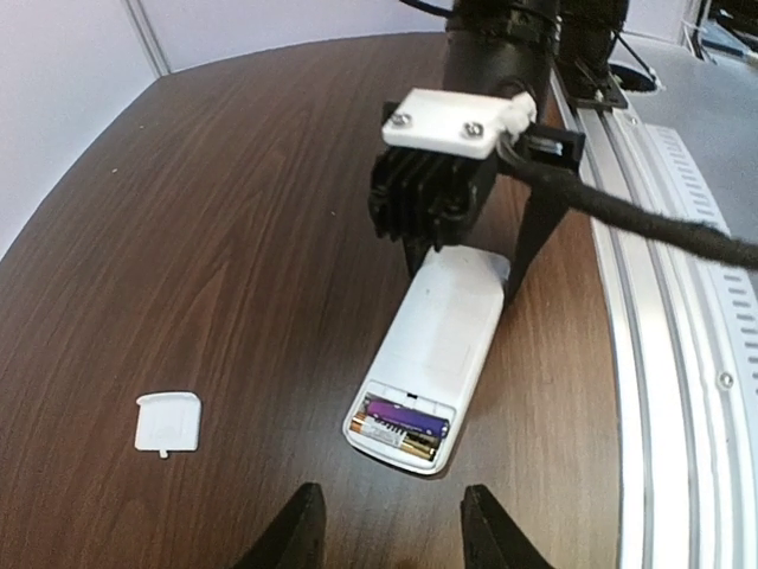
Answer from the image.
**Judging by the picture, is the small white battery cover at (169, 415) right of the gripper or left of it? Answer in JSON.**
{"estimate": "left"}

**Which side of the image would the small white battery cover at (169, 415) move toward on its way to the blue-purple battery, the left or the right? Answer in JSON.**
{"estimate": "right"}

